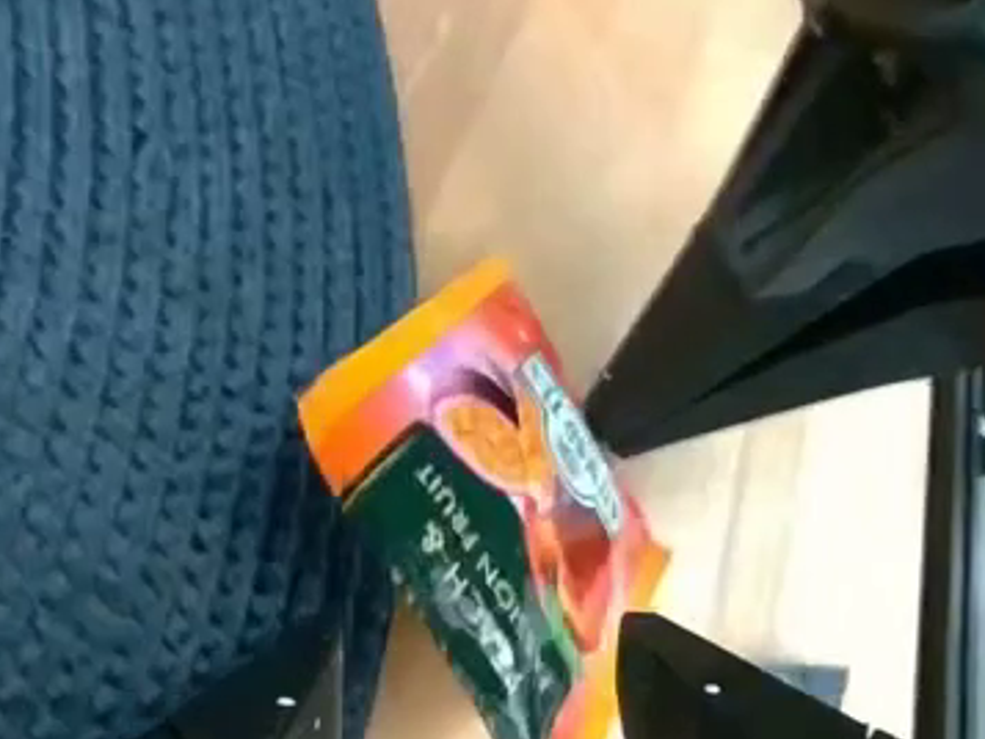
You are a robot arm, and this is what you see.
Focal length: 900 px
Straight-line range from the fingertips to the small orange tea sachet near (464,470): 2.2 centimetres.
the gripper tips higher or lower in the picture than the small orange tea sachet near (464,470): Lower.
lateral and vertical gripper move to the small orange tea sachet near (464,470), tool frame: 0.1 centimetres right, then 2.1 centimetres up.
